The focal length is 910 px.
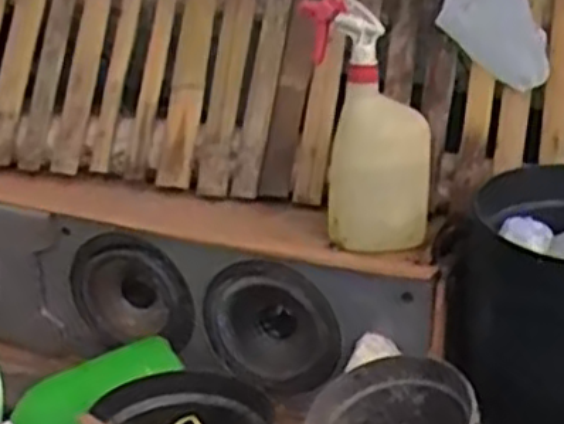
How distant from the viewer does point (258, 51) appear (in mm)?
1177

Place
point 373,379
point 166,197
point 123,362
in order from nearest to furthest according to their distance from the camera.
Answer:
1. point 373,379
2. point 123,362
3. point 166,197

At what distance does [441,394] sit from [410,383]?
0.088 feet

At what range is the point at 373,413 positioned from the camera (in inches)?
28.52

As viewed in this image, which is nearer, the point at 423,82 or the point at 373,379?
the point at 373,379

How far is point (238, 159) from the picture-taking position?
1142 millimetres

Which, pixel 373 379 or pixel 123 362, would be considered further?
pixel 123 362

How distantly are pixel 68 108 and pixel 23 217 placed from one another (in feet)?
0.548

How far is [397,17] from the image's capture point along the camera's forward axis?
1.158m

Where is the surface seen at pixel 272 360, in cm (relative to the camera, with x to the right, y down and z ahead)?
(-1.1, 18.0, 109.5)

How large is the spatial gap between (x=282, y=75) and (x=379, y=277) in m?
0.319

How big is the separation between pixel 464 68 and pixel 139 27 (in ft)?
1.453

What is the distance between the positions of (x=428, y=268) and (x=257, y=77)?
1.233 feet

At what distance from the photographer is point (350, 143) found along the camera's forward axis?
0.993 meters

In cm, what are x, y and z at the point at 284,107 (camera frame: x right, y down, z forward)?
(0.3, -13.3, 115.1)

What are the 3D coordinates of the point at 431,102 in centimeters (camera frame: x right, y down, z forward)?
(18.5, -13.5, 111.9)

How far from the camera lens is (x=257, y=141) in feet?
3.713

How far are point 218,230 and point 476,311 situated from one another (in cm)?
30.8

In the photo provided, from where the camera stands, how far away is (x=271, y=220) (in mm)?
1083

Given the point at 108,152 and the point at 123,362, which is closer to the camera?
the point at 123,362

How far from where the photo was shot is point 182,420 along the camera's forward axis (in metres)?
0.881

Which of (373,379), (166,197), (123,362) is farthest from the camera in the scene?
(166,197)

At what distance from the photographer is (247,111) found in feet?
3.782
